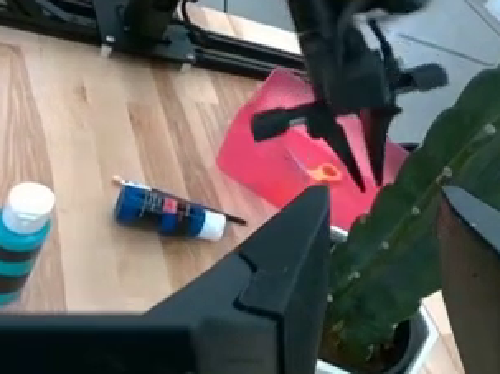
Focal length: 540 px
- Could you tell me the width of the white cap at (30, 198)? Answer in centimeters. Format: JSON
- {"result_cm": 2.6}
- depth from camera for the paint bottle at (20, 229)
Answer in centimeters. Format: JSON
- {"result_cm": 34.6}
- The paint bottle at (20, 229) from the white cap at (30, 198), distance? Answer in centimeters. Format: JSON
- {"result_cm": 2.1}
